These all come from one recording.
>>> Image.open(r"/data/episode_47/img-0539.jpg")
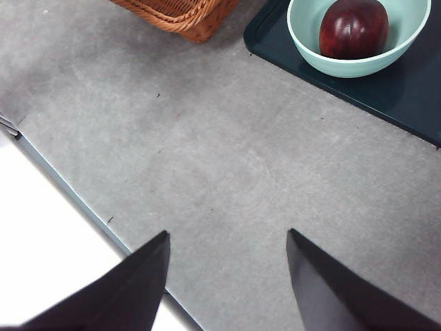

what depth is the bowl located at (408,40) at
0.253m
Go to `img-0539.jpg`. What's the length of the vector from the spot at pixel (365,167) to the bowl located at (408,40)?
0.110m
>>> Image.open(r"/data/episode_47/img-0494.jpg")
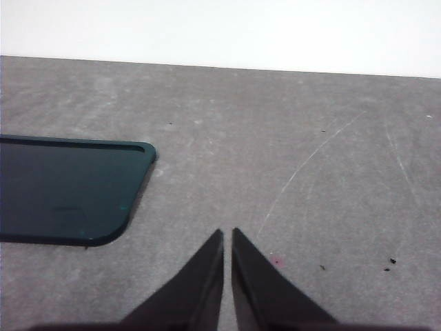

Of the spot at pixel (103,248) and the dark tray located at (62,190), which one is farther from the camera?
the dark tray located at (62,190)
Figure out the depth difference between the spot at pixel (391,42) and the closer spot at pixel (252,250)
0.535m
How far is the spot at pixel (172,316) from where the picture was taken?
0.069m
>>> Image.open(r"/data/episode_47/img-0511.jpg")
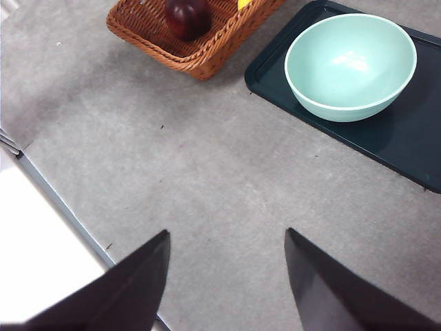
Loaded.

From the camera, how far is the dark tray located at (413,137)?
0.311m
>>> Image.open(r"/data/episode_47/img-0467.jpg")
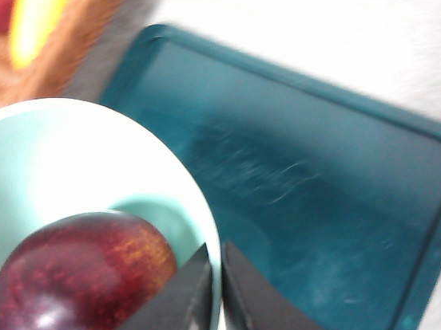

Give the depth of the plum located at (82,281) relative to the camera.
0.111m
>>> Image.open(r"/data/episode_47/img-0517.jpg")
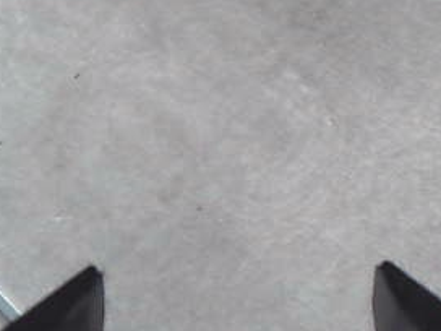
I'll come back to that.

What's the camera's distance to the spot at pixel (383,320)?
0.113m
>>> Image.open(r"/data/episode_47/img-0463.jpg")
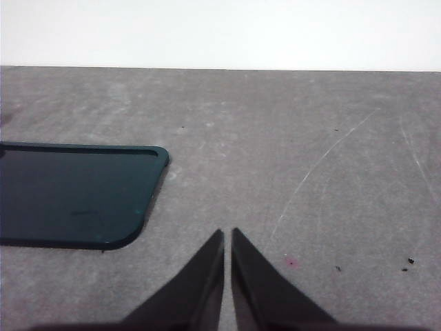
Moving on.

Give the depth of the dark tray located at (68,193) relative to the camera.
0.324m
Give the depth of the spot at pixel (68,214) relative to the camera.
0.297m
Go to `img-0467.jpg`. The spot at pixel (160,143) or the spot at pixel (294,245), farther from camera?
the spot at pixel (294,245)
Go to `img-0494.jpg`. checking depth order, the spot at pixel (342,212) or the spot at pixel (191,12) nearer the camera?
the spot at pixel (342,212)
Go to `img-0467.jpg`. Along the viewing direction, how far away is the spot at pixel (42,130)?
0.129m
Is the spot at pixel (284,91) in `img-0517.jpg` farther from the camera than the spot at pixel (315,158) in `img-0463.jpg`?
no
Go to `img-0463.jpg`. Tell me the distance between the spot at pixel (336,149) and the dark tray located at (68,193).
0.323m
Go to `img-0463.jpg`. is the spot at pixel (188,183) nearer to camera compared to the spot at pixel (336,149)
yes
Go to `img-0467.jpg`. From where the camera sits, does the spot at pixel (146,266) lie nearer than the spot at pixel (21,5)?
yes
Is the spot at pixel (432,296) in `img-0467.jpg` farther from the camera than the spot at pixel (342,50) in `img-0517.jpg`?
no
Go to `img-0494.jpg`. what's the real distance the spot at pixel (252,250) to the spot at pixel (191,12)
0.619m
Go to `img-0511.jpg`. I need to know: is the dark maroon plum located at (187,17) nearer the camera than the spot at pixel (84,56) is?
yes
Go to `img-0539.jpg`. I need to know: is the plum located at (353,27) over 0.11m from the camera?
yes
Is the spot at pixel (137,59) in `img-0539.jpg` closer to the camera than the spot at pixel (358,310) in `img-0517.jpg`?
no
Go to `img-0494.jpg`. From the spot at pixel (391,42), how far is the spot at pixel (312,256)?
0.561m
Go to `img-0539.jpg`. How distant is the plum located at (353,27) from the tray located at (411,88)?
0.084m
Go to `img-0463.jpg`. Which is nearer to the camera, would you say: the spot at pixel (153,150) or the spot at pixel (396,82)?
the spot at pixel (153,150)
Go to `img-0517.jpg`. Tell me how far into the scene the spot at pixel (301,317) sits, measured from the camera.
0.296m
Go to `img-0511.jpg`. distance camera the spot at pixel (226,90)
0.403m
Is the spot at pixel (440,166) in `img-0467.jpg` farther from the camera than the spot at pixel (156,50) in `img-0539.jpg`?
no
